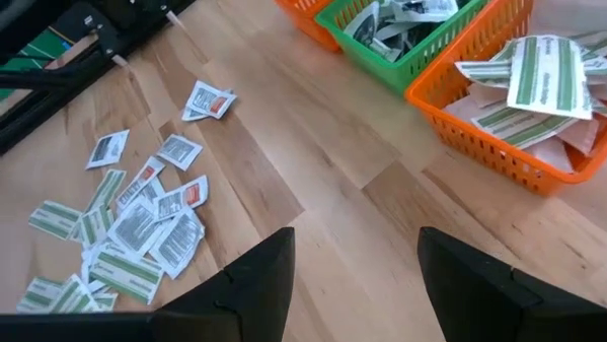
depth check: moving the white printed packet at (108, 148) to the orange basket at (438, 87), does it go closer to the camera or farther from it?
closer
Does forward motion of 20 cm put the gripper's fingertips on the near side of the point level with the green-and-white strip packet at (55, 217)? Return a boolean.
true
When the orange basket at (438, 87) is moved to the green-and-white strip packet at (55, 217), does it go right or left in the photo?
left
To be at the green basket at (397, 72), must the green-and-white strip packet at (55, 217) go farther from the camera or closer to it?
closer
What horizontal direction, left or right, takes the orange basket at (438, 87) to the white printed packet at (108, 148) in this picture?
left
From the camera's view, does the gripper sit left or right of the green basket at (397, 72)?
left
